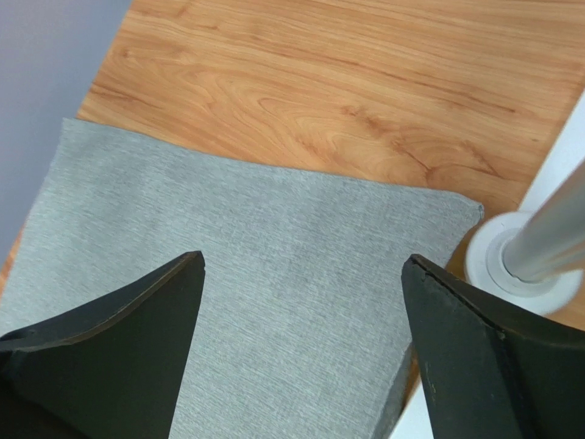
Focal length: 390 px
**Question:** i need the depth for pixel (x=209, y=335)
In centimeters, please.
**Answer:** Roughly 33.0 centimeters from the viewpoint.

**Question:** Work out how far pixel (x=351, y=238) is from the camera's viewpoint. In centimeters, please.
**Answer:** 28.8 centimeters, roughly.

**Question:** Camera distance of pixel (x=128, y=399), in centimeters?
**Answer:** Looks like 9.0 centimeters.

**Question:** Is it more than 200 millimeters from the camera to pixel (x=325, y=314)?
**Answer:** yes

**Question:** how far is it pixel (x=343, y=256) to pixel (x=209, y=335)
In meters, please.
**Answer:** ~0.134 meters

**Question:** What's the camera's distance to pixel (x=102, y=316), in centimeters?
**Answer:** 9.1 centimeters.

